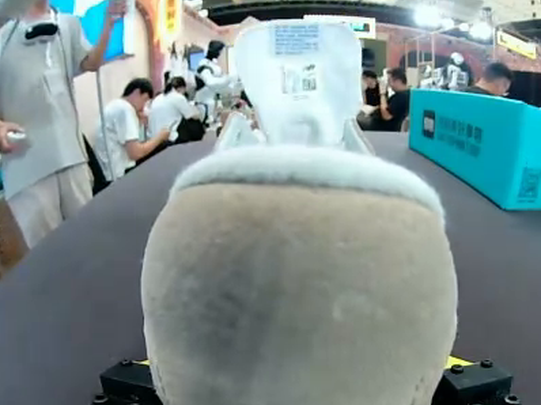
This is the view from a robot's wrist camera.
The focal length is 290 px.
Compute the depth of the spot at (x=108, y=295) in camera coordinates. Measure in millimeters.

203 millimeters

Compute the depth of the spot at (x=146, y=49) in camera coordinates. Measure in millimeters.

3458 millimeters

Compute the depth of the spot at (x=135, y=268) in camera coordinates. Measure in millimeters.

238 millimeters

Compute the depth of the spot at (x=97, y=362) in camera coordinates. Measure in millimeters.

138 millimeters

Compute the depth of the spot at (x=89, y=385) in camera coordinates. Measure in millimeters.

121 millimeters

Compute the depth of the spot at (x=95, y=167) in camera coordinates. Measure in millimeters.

1472 millimeters

